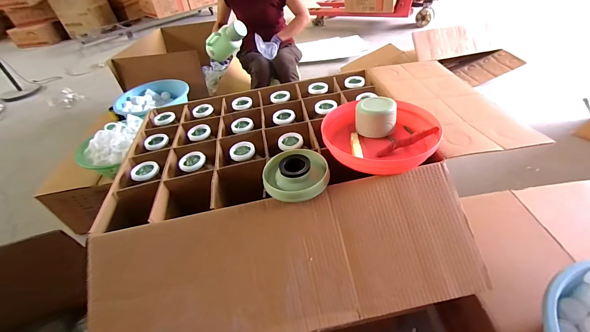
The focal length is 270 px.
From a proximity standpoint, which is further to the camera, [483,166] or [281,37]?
[281,37]

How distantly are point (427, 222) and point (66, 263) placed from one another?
914mm

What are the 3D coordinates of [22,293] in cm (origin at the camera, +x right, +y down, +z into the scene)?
(-72.7, 34.1, 73.3)

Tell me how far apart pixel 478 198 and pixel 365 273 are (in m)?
0.618

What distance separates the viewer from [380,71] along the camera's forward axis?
2.670 feet

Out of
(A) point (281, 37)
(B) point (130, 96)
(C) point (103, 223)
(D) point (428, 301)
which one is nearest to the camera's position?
(D) point (428, 301)

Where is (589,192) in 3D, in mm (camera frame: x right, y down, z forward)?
(886, 79, 828)

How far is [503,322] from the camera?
0.614m

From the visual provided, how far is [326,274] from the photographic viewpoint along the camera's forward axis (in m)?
0.464

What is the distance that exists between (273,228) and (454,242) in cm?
31.1

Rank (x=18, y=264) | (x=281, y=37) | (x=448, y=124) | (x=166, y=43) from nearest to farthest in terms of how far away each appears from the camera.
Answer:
(x=448, y=124)
(x=18, y=264)
(x=281, y=37)
(x=166, y=43)

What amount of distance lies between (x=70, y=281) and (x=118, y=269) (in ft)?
1.719

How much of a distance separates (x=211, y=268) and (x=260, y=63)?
106.0 cm

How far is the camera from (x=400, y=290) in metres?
0.457

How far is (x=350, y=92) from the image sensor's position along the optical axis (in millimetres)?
762

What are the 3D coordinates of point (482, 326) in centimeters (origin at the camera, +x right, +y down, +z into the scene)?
(43.0, 36.8, 63.0)

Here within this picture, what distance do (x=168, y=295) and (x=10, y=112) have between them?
1564 millimetres

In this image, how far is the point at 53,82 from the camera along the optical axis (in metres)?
1.573

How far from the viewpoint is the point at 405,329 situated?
0.837 meters

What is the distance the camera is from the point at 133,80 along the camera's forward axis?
134.4cm

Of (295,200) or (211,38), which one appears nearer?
(295,200)

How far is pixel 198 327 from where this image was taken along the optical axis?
447 millimetres

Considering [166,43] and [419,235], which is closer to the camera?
[419,235]
